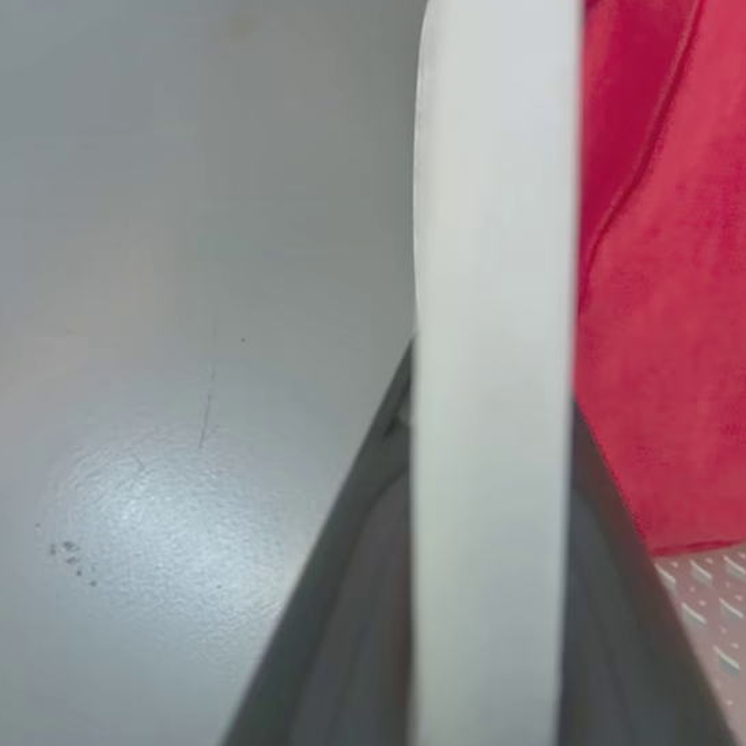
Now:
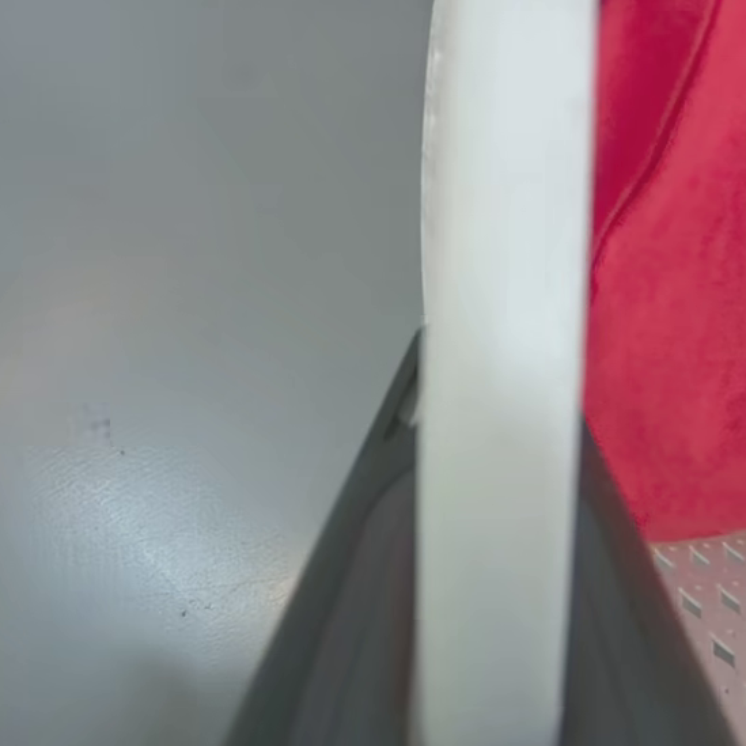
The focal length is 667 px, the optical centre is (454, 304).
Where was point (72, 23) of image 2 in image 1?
out of view
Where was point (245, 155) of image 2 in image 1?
[278, 138]
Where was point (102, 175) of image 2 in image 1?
[56, 177]
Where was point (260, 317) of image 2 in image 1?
[307, 382]
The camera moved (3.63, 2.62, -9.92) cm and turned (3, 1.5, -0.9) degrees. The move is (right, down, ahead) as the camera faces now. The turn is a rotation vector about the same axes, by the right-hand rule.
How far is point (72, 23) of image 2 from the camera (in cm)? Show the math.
Same point in image 1: out of view, so can't triangulate
Depth ≈ 25.1 cm
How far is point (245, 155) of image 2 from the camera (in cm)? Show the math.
Same point in image 1: (278, 138)
Lens distortion: small
With the camera's turn undone = (278, 138) rotated by (-3, -1.5, 0.9) degrees = (264, 171)
Shift in x = 264 − 245 = 19 px
Pixels from centre = 264 − 454 = -190 px
Depth = (focal length × move right − pixels from centre × move ahead) ÷ shift = (667 × 3.63 − (-190) × (-9.92)) ÷ 19 = (2421.21 − 1884.8) ÷ 19 = 536.41 ÷ 19 = 28.2 cm
